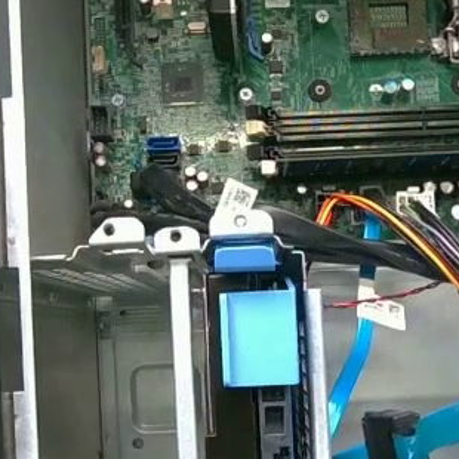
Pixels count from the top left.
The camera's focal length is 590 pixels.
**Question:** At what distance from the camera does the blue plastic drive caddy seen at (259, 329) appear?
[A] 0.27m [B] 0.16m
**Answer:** [B] 0.16m

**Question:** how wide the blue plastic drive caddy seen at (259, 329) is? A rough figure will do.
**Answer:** 0.02m

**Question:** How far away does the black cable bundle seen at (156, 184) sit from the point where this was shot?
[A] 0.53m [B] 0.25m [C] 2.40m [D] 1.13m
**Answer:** [B] 0.25m

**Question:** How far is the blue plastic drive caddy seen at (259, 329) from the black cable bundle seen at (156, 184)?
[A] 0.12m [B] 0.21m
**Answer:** [A] 0.12m

